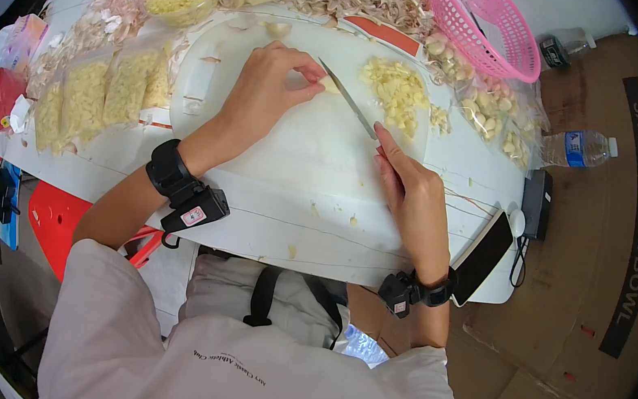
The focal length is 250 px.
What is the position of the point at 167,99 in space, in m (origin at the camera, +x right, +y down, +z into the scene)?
(-0.172, -0.117, 0.232)

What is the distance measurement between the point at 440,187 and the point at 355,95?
146 mm

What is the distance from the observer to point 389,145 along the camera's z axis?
24.2 centimetres

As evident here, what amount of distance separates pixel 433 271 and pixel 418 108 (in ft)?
0.66

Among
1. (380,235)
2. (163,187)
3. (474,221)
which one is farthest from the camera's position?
(474,221)

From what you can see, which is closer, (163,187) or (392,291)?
(163,187)

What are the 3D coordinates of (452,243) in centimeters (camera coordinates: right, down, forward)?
(20.0, 6.3, 33.0)

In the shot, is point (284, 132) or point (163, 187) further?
point (284, 132)

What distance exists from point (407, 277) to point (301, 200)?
0.16m

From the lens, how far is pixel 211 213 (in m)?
0.22

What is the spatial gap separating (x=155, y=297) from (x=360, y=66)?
1.22m

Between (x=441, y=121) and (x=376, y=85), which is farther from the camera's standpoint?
(x=441, y=121)

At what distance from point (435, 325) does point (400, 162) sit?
0.782ft

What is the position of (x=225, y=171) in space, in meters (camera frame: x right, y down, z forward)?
(-0.102, -0.031, 0.259)

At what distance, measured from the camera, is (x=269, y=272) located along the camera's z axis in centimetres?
35.6

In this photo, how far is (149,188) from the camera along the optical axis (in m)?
0.20

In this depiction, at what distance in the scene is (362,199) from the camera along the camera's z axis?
0.29m

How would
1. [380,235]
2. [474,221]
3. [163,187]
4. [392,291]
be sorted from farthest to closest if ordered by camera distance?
[474,221]
[380,235]
[392,291]
[163,187]

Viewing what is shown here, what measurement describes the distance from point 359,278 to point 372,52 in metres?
0.29

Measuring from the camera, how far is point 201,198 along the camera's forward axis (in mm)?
222

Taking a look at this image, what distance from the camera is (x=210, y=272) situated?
1.233 feet

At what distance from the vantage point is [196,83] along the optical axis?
244mm

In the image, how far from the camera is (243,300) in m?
0.34
